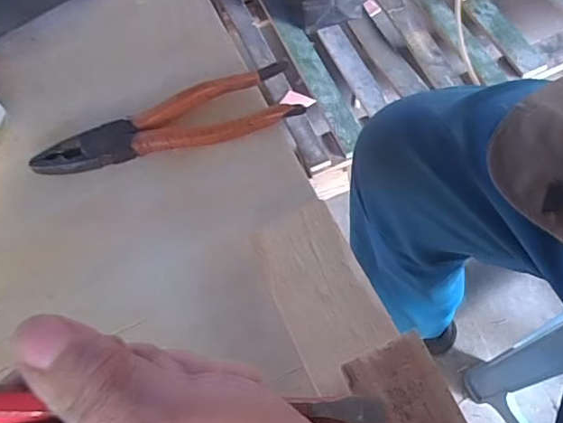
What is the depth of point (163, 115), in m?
0.396
